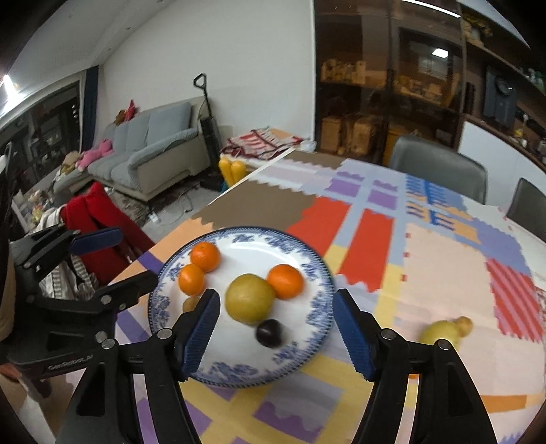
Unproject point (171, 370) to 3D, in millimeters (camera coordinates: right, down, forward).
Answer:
(-38, 49, 58)

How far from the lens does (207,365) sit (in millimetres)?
161

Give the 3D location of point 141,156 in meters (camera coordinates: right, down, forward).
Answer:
(-1.045, -0.607, 1.301)

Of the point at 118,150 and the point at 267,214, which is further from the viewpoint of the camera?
the point at 118,150

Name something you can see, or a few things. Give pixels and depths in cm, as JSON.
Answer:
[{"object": "yellow-green pear", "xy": [440, 329], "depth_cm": 14.3}, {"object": "blue-and-white plate", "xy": [320, 301], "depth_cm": 21.5}, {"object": "large yellow-green fruit", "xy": [248, 297], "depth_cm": 18.3}, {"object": "dark plum", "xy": [269, 333], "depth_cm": 17.7}]

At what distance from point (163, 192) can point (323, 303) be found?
2214 mm

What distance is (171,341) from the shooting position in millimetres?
70

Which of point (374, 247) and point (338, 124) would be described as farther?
point (338, 124)

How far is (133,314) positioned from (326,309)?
0.764 ft

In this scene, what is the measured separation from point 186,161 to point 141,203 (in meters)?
0.657

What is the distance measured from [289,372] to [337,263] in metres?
0.156

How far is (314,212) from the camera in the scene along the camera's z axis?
0.357 metres

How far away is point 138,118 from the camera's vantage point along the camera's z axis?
6.693 feet

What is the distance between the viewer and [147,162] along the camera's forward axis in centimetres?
138.5

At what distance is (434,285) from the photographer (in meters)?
0.226

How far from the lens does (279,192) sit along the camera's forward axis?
1.356ft

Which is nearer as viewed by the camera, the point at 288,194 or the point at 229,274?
the point at 229,274

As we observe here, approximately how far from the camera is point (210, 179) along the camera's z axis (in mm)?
1957
